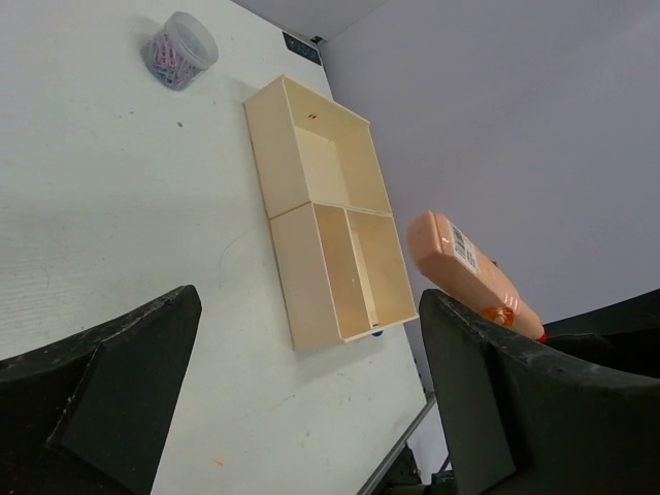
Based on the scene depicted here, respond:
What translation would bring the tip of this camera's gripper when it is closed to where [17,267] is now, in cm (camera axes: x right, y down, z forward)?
(-20.9, -0.5, 13.2)

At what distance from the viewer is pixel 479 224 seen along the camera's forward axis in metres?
0.714

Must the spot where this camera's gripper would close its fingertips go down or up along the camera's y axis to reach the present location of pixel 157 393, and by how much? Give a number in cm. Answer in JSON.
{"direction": "down", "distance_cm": 2.4}

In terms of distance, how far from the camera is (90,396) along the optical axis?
0.271ft

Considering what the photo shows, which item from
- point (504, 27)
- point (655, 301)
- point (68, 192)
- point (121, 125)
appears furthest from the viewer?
point (504, 27)

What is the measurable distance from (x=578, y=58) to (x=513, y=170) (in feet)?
0.608

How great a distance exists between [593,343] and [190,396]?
31.4 cm

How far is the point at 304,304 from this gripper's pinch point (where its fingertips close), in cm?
33.6

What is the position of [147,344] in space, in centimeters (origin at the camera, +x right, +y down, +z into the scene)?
(-4.7, 2.6, 11.0)

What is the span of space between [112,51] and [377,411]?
56.1 cm

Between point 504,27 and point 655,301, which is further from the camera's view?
point 504,27

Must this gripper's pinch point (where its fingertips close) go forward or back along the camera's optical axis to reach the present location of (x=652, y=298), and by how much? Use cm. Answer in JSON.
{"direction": "forward", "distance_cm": 3.9}

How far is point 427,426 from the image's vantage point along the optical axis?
0.705 m

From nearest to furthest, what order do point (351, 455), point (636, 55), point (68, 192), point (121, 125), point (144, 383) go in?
point (144, 383) < point (68, 192) < point (121, 125) < point (351, 455) < point (636, 55)

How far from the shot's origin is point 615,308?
192mm

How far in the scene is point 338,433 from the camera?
51.4 centimetres

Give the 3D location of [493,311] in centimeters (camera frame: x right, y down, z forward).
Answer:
(5.7, 2.0, 13.5)

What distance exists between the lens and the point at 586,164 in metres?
0.622

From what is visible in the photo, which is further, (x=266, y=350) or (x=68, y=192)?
(x=266, y=350)

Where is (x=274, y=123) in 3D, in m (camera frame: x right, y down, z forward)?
(-0.059, -0.160, 0.507)

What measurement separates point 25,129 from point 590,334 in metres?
0.398

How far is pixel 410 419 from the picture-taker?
0.677 meters

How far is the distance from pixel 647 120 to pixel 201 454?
0.717 m

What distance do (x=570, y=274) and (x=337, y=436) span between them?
0.453m

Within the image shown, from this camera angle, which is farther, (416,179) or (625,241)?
(416,179)

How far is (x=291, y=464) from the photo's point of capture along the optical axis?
436 mm

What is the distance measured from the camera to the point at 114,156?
14.38 inches
